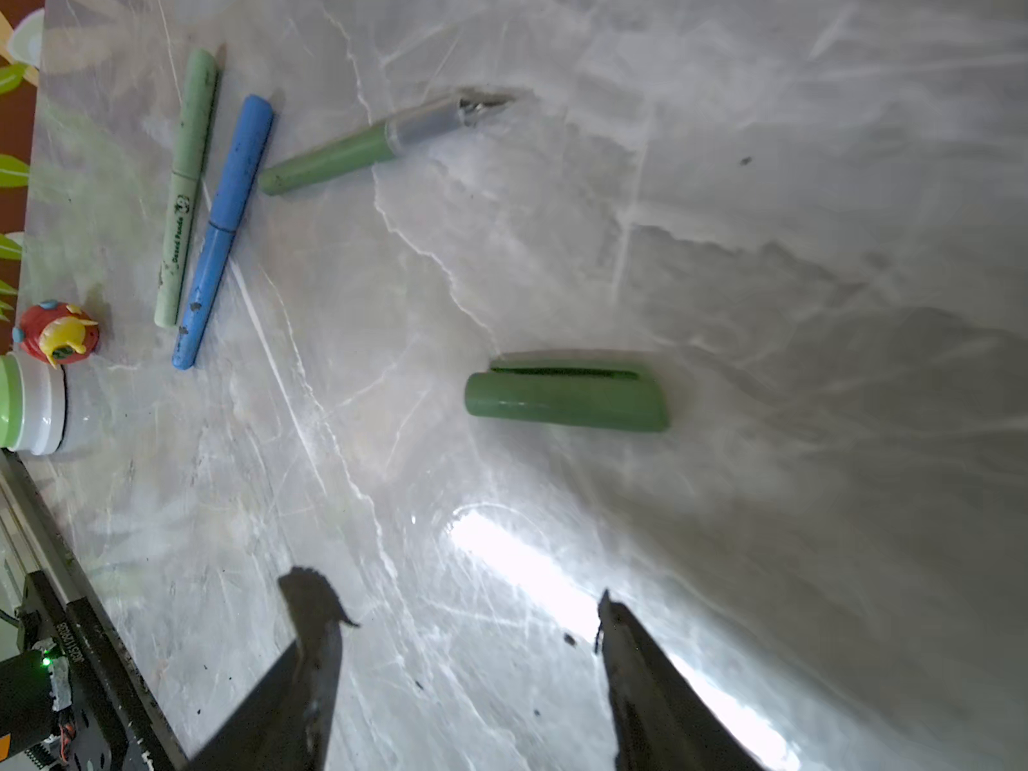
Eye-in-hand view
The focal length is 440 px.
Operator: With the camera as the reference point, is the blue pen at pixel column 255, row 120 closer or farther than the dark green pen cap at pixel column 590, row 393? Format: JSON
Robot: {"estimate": "farther"}
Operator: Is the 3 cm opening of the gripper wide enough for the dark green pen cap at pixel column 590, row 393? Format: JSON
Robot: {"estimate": true}
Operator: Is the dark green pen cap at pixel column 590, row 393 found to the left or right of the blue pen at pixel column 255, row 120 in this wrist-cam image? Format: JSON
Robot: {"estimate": "right"}
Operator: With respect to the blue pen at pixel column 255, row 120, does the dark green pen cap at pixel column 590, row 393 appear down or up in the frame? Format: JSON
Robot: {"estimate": "down"}
